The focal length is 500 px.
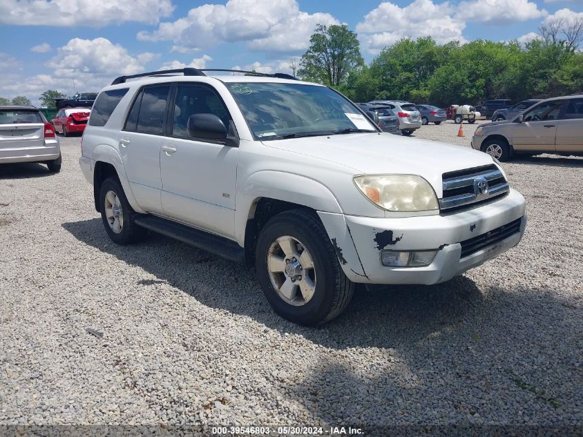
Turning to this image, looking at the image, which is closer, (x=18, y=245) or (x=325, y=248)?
(x=325, y=248)

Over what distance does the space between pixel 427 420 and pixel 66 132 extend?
23.4m

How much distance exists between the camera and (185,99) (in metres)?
4.80

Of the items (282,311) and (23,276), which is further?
(23,276)

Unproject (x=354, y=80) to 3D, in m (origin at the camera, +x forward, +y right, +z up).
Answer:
(74.57, 9.38, 20.72)

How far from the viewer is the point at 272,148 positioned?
384cm

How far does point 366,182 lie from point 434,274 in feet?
2.46

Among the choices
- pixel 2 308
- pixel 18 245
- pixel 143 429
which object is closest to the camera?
pixel 143 429

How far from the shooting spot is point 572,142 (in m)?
11.5

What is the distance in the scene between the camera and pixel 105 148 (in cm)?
571

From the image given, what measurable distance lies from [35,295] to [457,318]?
12.0 feet

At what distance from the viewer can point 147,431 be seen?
104 inches

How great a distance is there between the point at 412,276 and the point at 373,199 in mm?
565

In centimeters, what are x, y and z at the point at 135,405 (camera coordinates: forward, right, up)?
(286, -90, -108)

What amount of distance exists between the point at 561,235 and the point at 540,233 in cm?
23

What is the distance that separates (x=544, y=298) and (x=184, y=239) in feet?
10.5

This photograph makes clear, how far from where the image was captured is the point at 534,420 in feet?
8.75

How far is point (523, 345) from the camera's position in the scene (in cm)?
342

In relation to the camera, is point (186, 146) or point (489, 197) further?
point (186, 146)

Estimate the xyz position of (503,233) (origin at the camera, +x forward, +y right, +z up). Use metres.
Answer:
(3.84, 1.64, -0.12)

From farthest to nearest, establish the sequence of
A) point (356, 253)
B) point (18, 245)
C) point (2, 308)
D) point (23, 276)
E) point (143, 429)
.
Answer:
point (18, 245)
point (23, 276)
point (2, 308)
point (356, 253)
point (143, 429)

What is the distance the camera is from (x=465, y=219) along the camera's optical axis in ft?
11.1

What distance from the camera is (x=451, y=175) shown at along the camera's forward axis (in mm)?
3514
